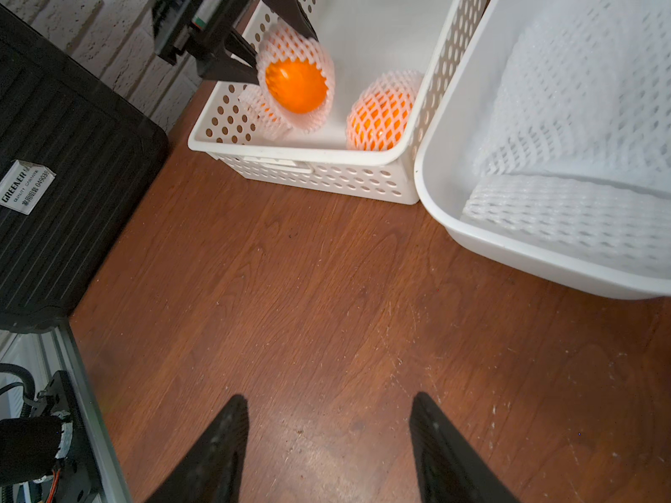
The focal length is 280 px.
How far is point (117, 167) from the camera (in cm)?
44.6
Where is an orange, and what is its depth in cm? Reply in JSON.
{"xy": [295, 79], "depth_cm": 23.5}
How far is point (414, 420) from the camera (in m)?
0.094
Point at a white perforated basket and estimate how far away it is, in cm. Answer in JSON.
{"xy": [379, 36], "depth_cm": 33.5}
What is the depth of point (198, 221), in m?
0.391
